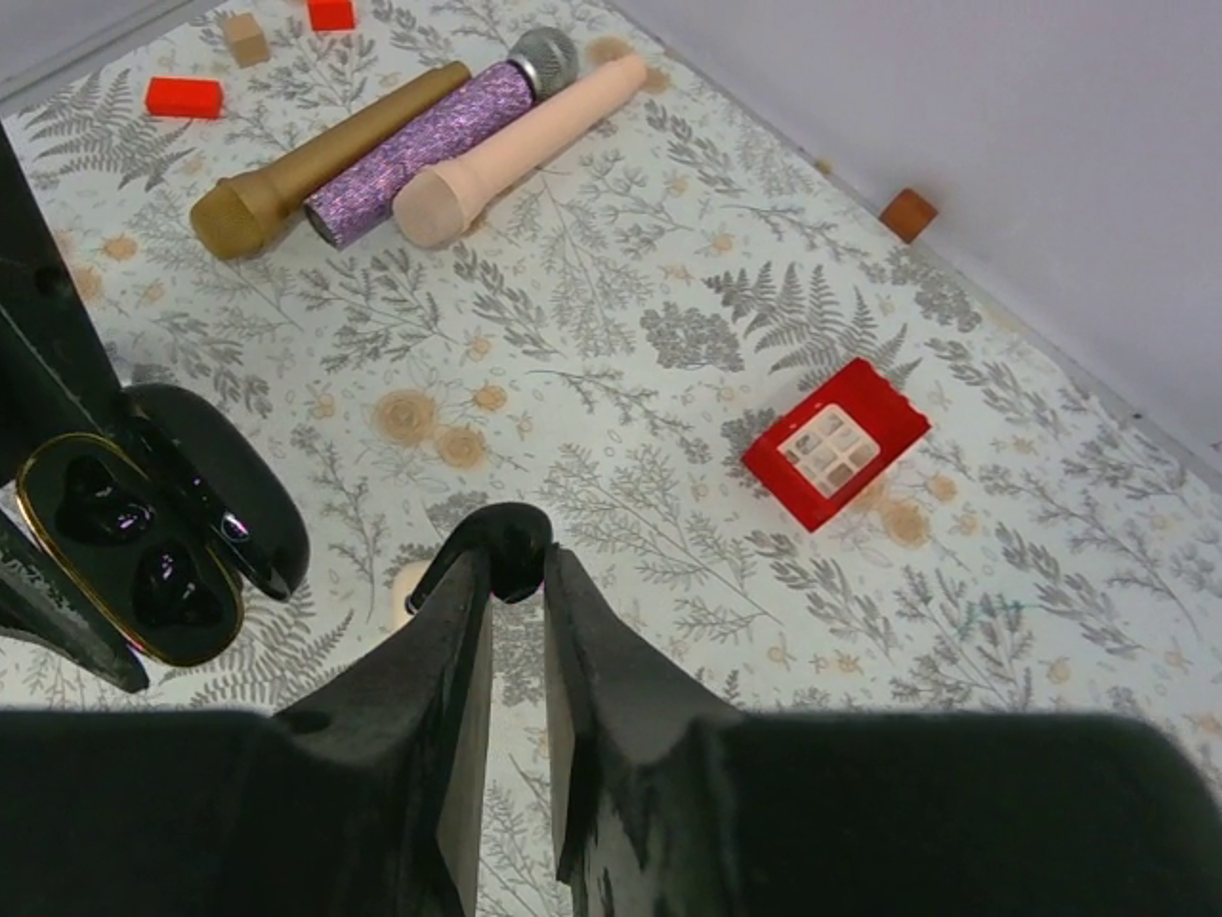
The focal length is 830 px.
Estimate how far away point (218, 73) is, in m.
0.623
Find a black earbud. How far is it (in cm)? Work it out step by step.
Pixel: (105, 516)
Edges: (66, 483), (129, 542)
Apparent size = sqrt((129 - 66)**2 + (542 - 483)**2) = 86 px
True size ~ 1.7 cm
Depth = focal length * true size / apparent size = 830 * 1.7 / 86 = 16.4 cm
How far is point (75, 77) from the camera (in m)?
0.621
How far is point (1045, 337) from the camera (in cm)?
58.5
